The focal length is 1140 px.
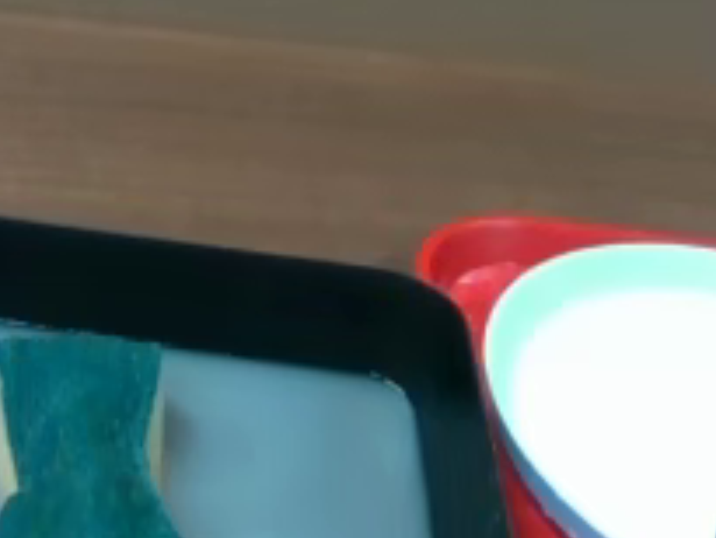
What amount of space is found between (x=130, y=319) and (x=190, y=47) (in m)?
0.254

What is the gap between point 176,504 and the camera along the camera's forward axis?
12.85 inches

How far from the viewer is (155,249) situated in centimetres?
36.3

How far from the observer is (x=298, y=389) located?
376 mm

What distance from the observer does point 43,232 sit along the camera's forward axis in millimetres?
358

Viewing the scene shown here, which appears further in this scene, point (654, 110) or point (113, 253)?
point (654, 110)

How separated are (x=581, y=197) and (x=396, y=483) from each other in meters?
0.214

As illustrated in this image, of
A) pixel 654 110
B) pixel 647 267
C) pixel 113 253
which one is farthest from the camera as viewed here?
pixel 654 110

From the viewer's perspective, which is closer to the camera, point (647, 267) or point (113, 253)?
point (113, 253)

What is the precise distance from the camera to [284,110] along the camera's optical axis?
0.548 meters

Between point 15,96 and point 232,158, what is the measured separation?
0.110 metres

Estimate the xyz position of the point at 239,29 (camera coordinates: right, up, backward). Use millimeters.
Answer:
(-66, 132, -619)

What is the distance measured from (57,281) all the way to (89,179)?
10.8 centimetres

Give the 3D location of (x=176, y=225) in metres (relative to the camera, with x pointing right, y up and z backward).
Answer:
(-0.073, 0.017, -0.449)

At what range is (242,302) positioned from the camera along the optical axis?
14.68 inches

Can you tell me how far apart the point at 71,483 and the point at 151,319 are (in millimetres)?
94

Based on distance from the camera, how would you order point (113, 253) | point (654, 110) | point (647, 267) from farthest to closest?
point (654, 110) > point (647, 267) > point (113, 253)

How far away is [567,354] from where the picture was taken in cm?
41.3

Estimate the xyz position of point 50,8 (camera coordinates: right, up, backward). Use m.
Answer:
(-0.170, 0.144, -0.601)

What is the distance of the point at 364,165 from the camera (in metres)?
0.514

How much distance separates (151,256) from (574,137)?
0.275m

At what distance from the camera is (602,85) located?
2.072 feet
